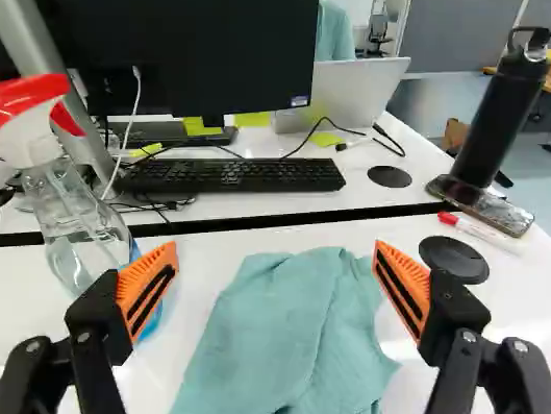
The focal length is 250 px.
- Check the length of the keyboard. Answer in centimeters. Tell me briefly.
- The true length of the keyboard, not its pixel size, is 43.0 centimeters.
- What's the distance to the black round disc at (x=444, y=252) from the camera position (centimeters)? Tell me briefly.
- The estimated depth of the black round disc at (x=444, y=252) from the camera is 36.8 centimeters.
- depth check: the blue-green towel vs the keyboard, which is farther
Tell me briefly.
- Comparing the keyboard and the blue-green towel, the more distant object is the keyboard.
